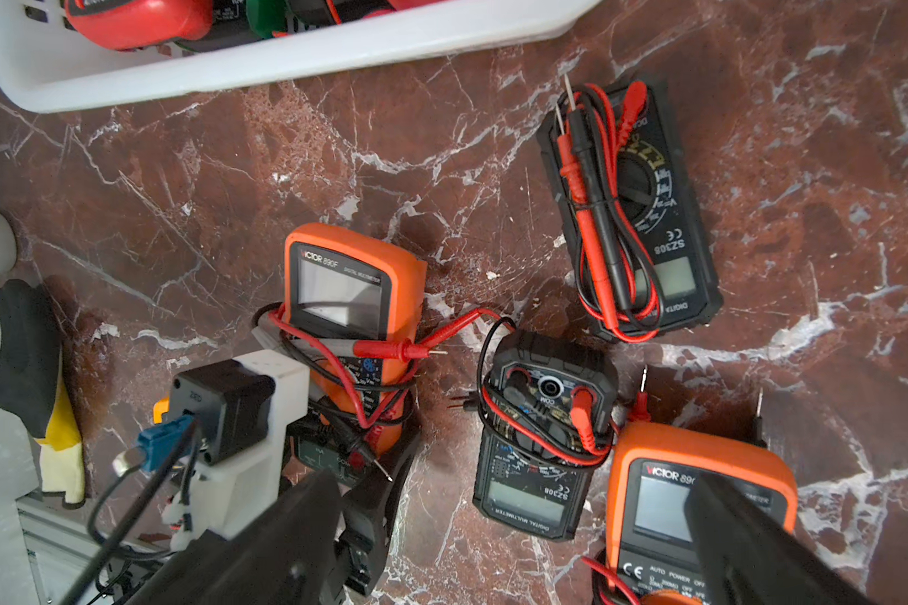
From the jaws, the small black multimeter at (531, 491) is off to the right as seen in the photo.
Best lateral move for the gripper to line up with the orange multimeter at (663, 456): right.
